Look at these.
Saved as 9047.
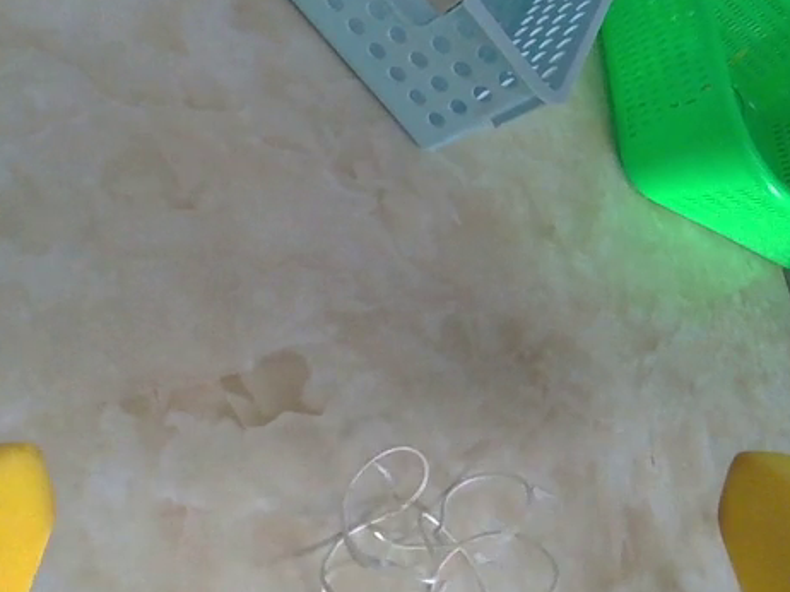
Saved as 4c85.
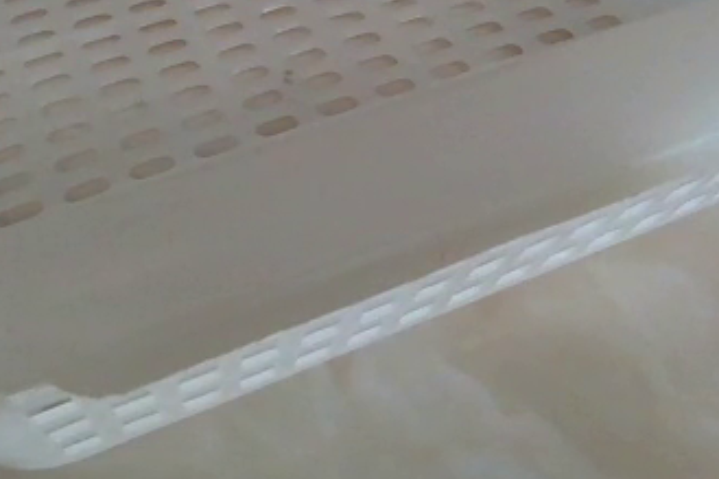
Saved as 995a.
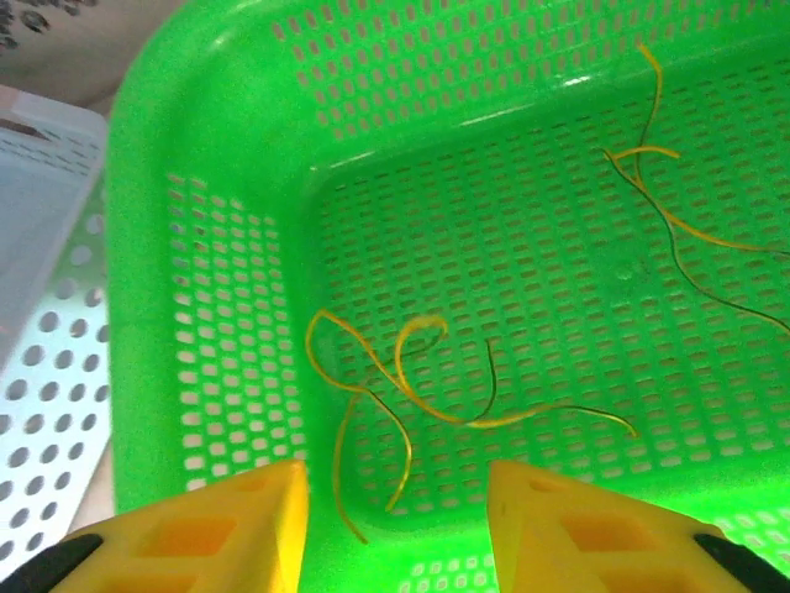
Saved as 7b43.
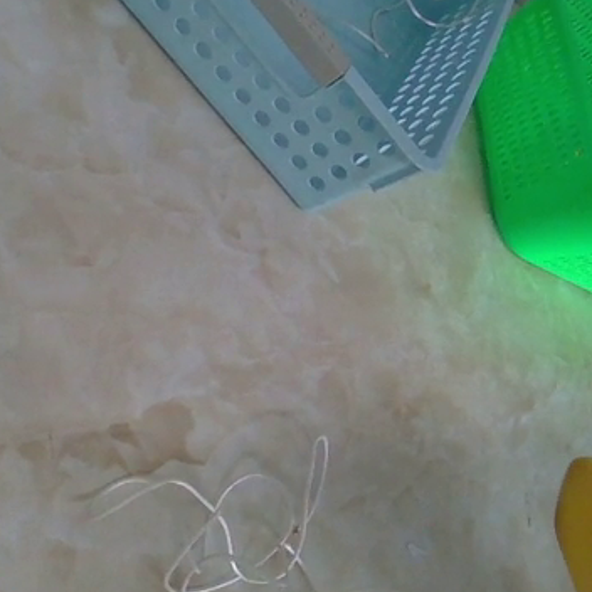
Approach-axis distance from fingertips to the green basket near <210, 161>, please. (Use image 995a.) 6 inches
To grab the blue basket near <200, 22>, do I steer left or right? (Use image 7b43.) left
